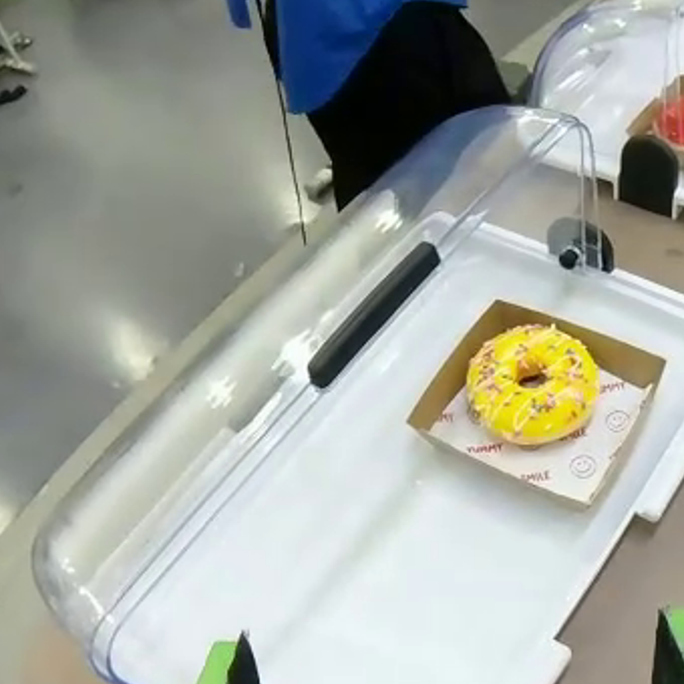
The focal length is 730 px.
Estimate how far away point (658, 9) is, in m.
0.512
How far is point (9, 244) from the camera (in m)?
2.418
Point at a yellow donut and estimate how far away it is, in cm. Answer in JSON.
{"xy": [536, 377], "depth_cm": 51.5}
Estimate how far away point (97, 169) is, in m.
2.566
